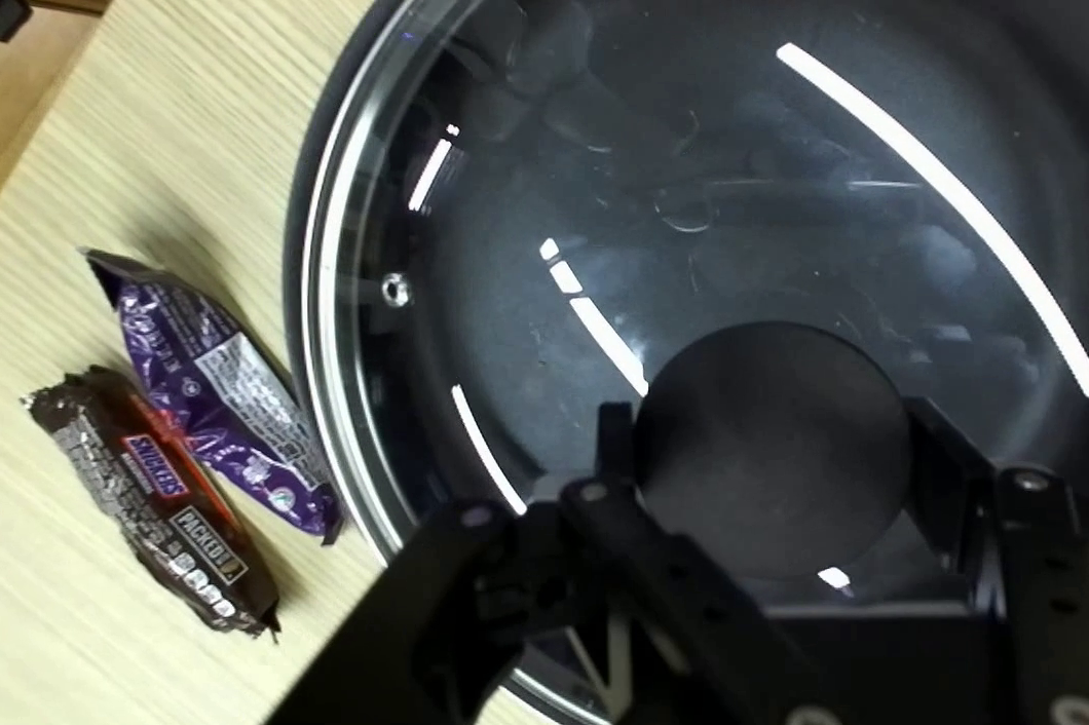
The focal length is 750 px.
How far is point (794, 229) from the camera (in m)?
0.250
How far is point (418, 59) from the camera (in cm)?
21.1
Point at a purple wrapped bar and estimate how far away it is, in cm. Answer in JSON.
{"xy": [220, 395], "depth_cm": 28.9}
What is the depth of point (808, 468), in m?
0.145
